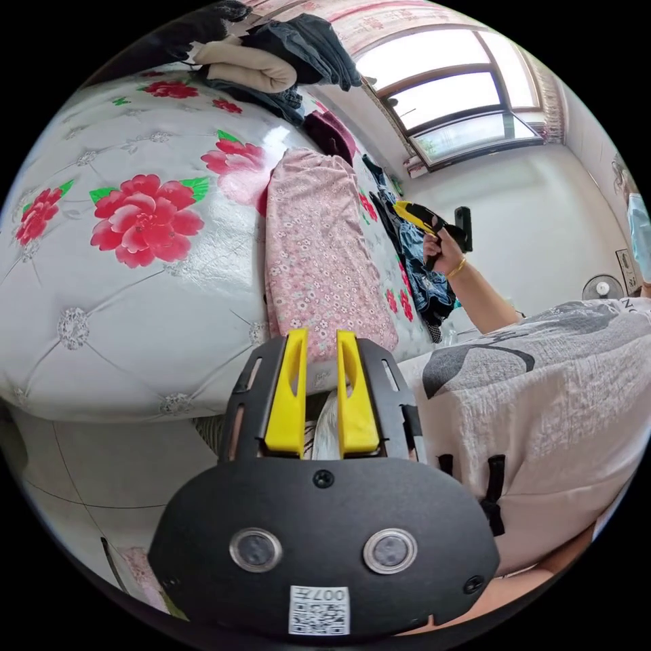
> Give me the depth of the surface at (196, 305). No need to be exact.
16 cm.
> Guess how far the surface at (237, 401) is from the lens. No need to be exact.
7 cm.
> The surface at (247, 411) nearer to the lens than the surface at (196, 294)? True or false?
True.
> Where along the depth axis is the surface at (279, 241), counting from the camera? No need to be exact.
24 cm.
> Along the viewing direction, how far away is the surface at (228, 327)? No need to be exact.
18 cm.
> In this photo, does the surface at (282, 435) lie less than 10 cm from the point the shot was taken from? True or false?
True.
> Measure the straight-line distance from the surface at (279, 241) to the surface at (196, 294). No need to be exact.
13 cm.
